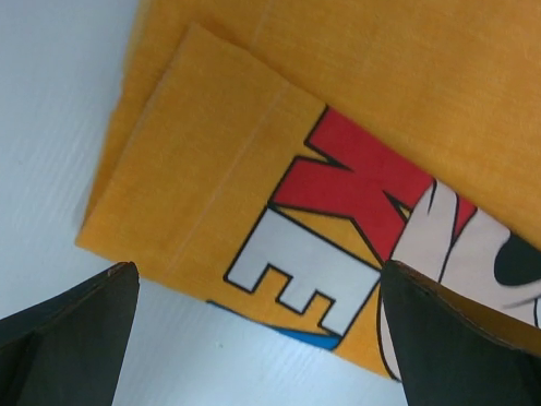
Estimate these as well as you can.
Check whether the distance from the camera to the spot at pixel <499, 239> is below 60 cm. Write 1 for yes and 0 for no.
Answer:
1
Say the depth of the spot at pixel <325, 120>. (Unit: centimeters) Number only.
Answer:
20.8
The spot at pixel <20, 132> closer than 30 cm to the lens? Write 1 for yes and 0 for no.
Answer:
1
distance from camera to the spot at pixel <311, 66> (centimeters)? Number only.
Answer:
20.2
Find the depth of the spot at pixel <60, 154>. (Unit: centimeters) Number only.
Answer:
20.2
In three-dimensional space, how far apart are the spot at pixel <20, 132> and the spot at pixel <187, 148> (centimeters)? Number only.
Answer:
7.9
I'm wondering how far the spot at pixel <17, 214> is from the spot at pixel <311, 66>. (Unit: centimeters) Number only.
Answer:
16.2
Could you work out the distance between the spot at pixel <499, 239> and the spot at pixel <60, 154> (centimeters)? Number only.
Answer:
23.2
